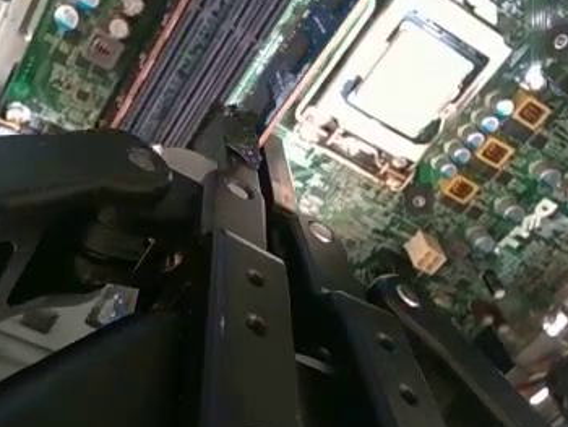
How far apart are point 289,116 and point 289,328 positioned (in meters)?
0.151

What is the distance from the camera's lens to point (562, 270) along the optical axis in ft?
0.939

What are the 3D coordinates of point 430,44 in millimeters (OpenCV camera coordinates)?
(49, -56, 218)

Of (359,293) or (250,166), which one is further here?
(250,166)

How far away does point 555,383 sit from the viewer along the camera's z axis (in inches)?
9.54

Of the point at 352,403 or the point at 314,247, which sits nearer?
the point at 352,403

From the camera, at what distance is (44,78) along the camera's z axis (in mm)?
214

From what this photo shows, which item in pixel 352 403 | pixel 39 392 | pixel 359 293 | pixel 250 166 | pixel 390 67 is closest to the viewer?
pixel 39 392

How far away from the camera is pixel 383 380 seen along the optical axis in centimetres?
8.6

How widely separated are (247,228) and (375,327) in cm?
2.9

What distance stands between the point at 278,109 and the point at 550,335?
0.575 feet

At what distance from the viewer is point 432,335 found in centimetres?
11.2

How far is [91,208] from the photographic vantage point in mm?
98

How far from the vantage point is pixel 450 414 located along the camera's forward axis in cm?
10.5

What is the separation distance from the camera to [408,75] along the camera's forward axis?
22.3 cm

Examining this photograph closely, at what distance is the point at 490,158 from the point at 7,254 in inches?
7.67

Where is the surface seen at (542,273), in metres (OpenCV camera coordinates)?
(0.109, 0.025, 0.286)

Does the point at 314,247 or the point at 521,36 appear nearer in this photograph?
the point at 314,247

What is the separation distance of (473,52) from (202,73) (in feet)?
0.303

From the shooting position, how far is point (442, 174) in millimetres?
246

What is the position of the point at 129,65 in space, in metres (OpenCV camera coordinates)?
(-0.053, -0.050, 0.212)

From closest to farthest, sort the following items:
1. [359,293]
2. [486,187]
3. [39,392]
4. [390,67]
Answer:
[39,392] < [359,293] < [390,67] < [486,187]

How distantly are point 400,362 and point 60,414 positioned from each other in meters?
0.048
